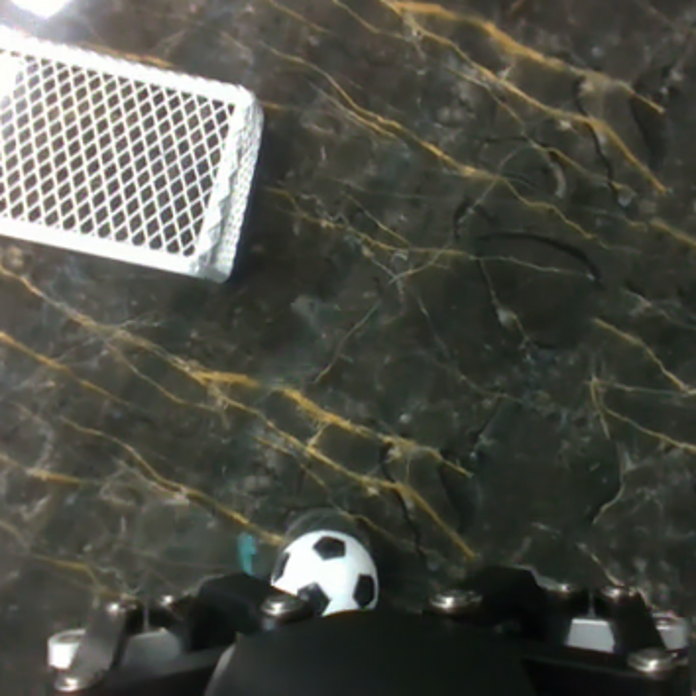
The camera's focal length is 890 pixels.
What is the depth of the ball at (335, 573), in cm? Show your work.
Actual size ≈ 3.4 cm
Edge pixels: (274, 573), (376, 573)
Size in the image = 376 - 274 = 102 px
Depth = focal length · actual size / size in the image = 890 · 3.4 / 102 = 29.7 cm
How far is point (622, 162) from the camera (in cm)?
31.9
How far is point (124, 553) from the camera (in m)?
0.310
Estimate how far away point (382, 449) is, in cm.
31.5
